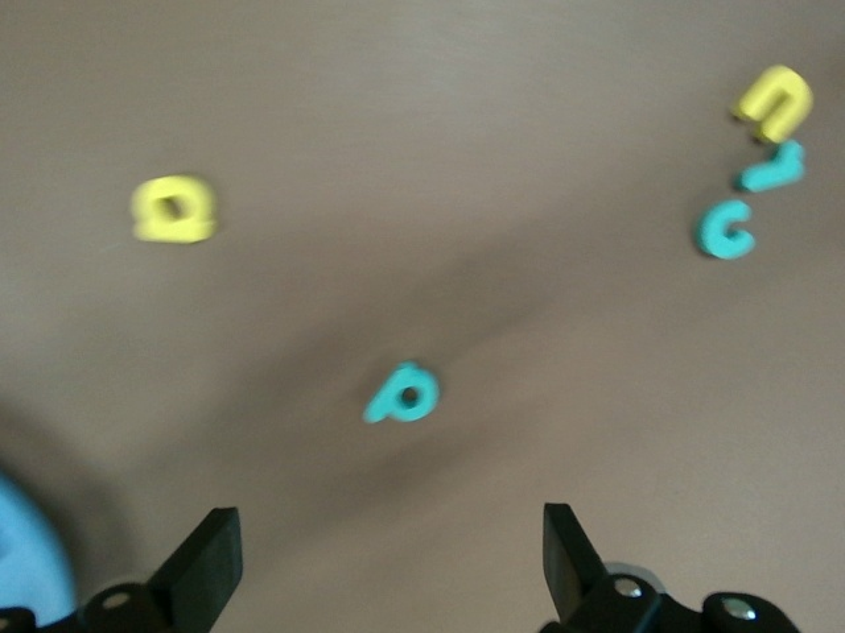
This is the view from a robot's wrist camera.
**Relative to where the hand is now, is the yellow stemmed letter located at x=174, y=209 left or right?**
Hmm, left.

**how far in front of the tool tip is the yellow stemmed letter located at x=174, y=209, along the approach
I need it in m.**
It's 0.052 m.

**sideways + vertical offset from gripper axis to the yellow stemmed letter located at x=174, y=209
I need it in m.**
You'd move 0.092 m to the left and 0.104 m up.

